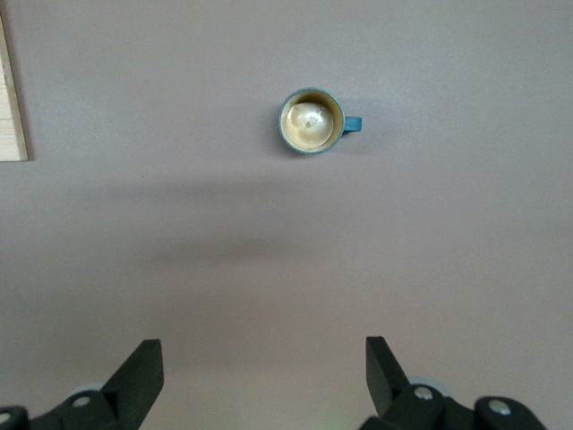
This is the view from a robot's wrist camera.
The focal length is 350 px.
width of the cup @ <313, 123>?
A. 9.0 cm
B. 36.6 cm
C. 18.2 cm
A
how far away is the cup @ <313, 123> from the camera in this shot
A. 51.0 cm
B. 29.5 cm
A
